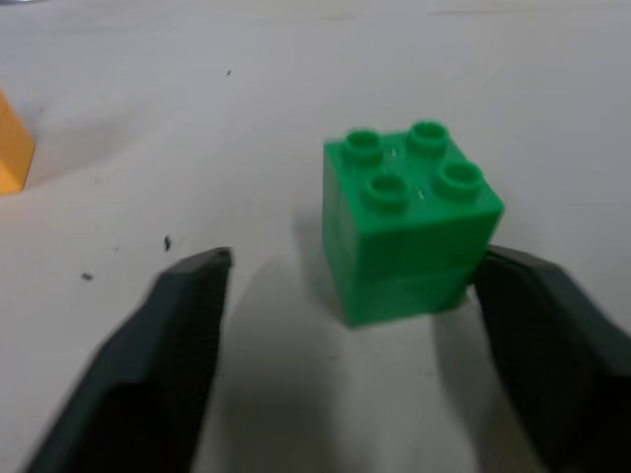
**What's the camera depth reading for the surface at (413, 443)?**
8.5cm.

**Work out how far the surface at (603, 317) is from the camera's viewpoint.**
6.3cm.

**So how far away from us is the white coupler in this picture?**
Not in the image.

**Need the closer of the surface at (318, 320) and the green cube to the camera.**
The green cube.

